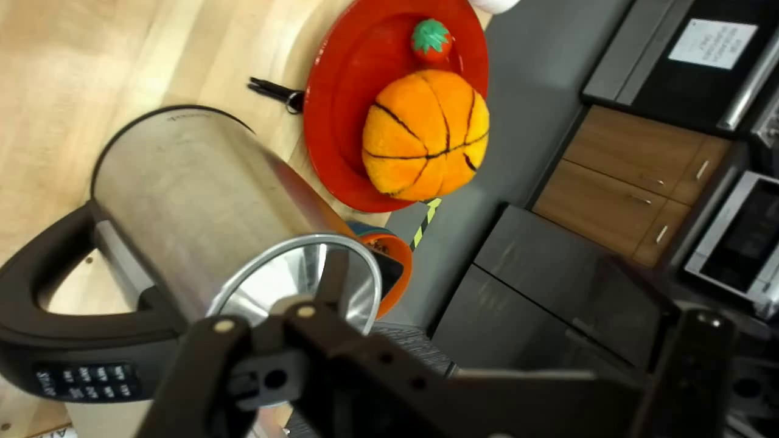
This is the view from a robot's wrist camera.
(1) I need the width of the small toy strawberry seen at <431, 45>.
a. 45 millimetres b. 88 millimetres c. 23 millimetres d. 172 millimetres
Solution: a
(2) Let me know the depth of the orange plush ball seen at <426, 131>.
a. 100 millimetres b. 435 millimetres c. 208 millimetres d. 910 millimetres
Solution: b
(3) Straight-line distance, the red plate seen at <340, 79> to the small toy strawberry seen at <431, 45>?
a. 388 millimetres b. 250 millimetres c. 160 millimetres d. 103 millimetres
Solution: d
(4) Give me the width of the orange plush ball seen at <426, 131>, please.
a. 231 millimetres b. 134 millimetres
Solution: b
